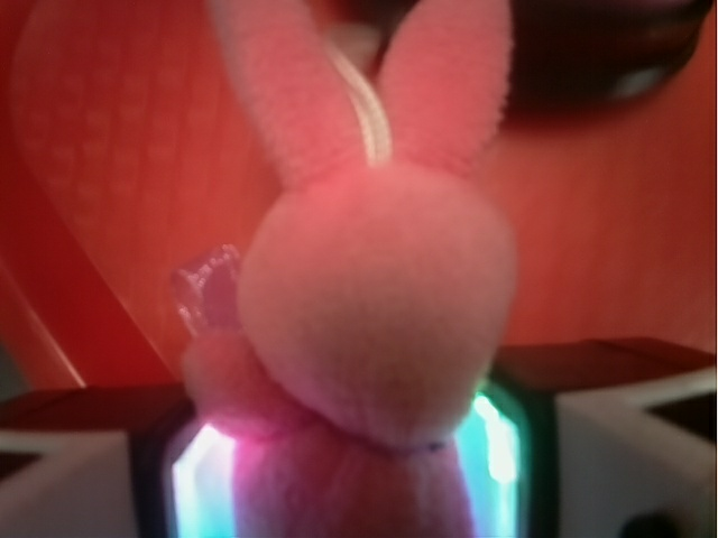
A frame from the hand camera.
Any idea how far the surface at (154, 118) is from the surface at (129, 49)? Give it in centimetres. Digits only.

2.1

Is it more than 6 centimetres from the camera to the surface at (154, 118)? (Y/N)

Y.

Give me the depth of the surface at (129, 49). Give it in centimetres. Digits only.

9.7

